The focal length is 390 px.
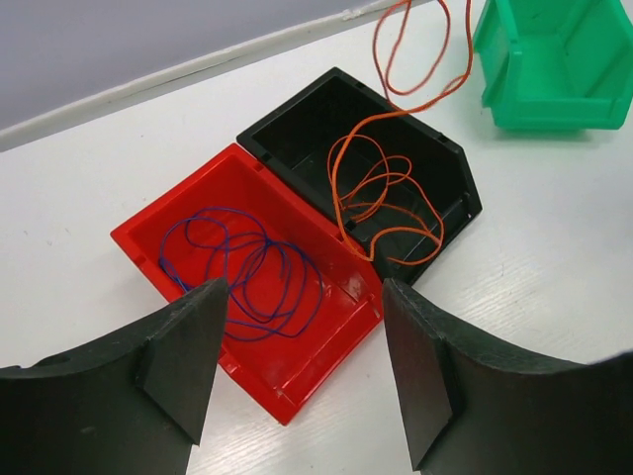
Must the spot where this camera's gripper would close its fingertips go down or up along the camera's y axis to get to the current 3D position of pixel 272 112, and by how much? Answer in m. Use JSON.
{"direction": "up", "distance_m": 0.127}

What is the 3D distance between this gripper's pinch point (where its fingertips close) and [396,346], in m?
0.042

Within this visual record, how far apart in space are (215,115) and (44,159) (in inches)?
7.43

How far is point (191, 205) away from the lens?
0.313 metres

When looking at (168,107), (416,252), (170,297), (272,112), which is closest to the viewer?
(170,297)

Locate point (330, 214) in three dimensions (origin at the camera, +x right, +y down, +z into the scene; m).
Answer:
(0.008, -0.021, 0.279)

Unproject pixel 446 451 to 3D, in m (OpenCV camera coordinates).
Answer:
(0.026, 0.043, 0.079)

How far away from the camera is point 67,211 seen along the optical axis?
0.382 metres

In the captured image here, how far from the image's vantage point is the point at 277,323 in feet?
1.059

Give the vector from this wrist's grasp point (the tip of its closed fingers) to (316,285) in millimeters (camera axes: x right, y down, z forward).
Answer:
(4, 21, 187)

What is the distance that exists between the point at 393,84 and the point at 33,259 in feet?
1.362

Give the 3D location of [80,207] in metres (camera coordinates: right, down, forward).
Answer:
(-0.239, -0.036, 0.384)

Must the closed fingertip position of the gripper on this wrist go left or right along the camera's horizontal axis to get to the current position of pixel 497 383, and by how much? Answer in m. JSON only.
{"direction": "right", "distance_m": 0.032}

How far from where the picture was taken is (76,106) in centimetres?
45.5

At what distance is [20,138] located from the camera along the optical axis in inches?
17.40

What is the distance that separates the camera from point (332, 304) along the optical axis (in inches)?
12.96

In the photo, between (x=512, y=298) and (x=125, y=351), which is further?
(x=512, y=298)

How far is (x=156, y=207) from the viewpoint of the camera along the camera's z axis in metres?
0.291

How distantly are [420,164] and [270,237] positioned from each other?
0.493ft

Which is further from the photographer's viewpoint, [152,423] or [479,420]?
[152,423]

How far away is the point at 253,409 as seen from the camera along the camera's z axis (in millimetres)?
297

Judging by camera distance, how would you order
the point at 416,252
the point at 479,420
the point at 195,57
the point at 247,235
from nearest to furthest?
the point at 479,420
the point at 416,252
the point at 247,235
the point at 195,57

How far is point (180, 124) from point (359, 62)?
22.2 centimetres

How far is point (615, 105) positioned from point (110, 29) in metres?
0.518

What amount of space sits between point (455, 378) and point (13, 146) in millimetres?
541

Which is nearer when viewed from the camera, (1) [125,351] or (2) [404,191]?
(1) [125,351]

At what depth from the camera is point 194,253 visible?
0.348m
